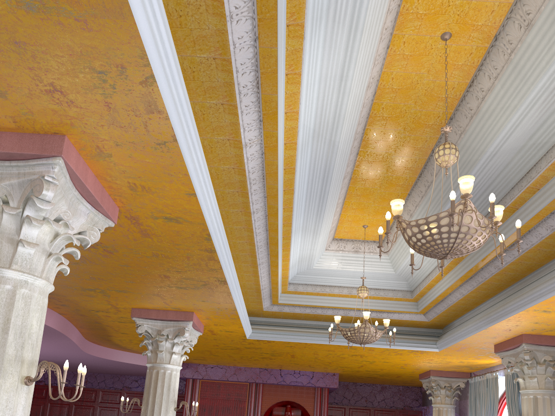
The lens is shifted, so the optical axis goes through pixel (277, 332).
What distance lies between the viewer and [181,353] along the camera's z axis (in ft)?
26.5

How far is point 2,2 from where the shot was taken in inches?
83.3

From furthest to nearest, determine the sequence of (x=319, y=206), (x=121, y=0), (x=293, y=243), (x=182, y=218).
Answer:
(x=293, y=243) → (x=319, y=206) → (x=182, y=218) → (x=121, y=0)

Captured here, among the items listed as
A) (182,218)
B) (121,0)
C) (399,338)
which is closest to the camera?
(121,0)

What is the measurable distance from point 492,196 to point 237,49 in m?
1.98

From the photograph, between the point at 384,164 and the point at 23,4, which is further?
the point at 384,164

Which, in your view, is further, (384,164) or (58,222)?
(384,164)

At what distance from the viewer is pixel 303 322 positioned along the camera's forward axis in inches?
401

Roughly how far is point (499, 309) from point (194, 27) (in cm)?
572

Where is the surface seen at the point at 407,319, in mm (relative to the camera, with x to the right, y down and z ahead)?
(2669, -264, 9504)

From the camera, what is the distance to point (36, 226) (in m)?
3.26

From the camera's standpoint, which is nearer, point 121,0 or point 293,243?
point 121,0

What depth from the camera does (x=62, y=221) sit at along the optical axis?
3.45 metres

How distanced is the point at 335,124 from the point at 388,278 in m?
4.73

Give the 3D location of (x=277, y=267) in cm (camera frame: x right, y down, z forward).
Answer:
(0, -102, 724)

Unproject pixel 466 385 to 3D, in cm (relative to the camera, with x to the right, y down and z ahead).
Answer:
(512, 142, 1255)

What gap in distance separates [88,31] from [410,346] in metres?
8.43

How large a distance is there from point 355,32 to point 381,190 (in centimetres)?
334

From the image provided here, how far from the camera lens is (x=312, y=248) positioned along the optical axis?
25.7ft

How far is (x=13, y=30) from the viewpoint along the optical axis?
2264 mm

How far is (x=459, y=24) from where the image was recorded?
399 centimetres

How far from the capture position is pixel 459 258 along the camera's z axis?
6.89m

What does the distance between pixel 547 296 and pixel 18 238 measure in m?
5.72
